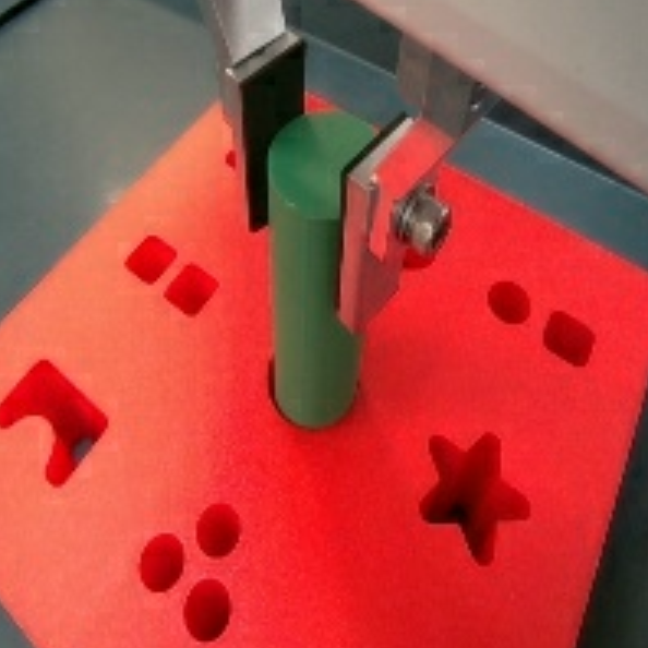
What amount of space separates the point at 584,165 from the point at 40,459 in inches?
13.13

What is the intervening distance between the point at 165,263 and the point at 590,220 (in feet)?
0.814

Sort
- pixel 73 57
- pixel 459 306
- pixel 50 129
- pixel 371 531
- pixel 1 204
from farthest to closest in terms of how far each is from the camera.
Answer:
pixel 73 57
pixel 50 129
pixel 1 204
pixel 459 306
pixel 371 531

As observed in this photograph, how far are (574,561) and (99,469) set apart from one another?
0.165 meters

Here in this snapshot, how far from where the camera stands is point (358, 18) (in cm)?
37.7

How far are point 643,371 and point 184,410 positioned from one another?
0.587ft

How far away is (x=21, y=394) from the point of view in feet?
0.651

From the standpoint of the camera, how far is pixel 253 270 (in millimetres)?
226

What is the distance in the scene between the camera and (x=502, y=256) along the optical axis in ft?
0.763

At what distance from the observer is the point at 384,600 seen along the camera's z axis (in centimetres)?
16.2

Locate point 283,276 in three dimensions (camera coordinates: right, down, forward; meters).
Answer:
(-0.012, -0.010, 0.149)

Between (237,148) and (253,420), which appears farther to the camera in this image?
(253,420)

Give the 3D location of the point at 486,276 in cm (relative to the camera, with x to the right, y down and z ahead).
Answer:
(7.0, -1.5, 22.7)

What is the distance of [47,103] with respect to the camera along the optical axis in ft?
1.203

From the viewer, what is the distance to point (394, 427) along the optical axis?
7.54 inches

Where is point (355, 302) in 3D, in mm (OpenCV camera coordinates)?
(8, -4, 138)

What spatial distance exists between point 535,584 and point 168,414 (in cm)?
13.5

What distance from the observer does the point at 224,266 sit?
226 millimetres

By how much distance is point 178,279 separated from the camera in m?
0.225

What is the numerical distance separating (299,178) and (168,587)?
12.4cm

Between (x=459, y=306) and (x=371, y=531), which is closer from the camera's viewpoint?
(x=371, y=531)

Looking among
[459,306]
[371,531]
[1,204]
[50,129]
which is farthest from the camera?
[50,129]

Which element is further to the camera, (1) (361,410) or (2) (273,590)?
(1) (361,410)
